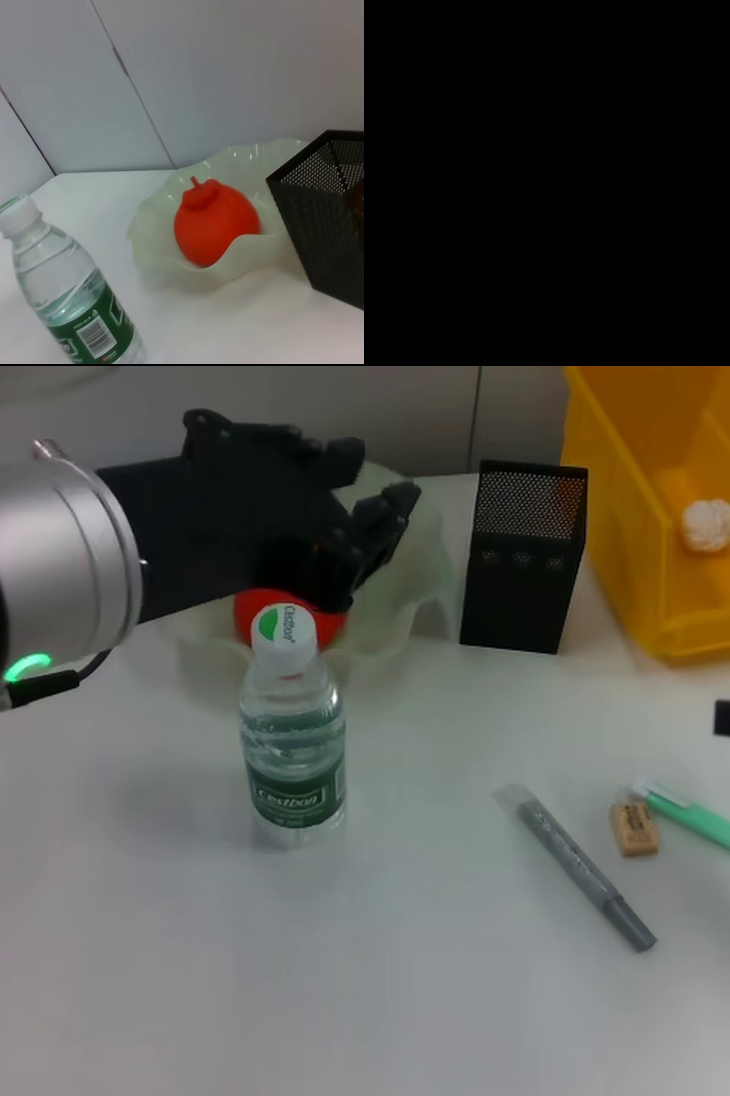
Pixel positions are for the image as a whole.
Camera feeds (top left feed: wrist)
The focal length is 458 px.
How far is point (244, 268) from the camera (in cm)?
42.4
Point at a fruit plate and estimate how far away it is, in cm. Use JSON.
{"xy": [151, 251], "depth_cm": 47.8}
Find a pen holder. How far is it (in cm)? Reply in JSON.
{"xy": [340, 220], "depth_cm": 29.9}
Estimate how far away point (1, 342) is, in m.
0.537
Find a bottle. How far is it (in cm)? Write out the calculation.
Position in the image: (71, 304)
Edge pixels: (34, 311), (97, 267)
Apparent span = sqrt((97 - 34)^2 + (311 - 267)^2) = 77 px
True span ≈ 5.9 cm
Depth = focal length * true span / apparent span = 458 * 5.9 / 77 = 35.1 cm
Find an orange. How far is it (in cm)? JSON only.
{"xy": [215, 220], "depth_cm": 45.3}
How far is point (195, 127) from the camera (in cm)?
67.6
